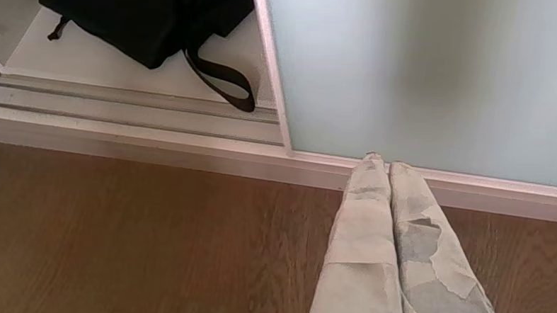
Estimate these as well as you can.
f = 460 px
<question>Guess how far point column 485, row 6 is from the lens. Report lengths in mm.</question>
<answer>412</answer>
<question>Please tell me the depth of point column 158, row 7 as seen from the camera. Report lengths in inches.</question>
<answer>32.4</answer>
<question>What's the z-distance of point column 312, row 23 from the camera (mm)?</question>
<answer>490</answer>
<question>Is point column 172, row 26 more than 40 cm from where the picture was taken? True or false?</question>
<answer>true</answer>
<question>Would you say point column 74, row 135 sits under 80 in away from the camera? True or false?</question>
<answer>true</answer>
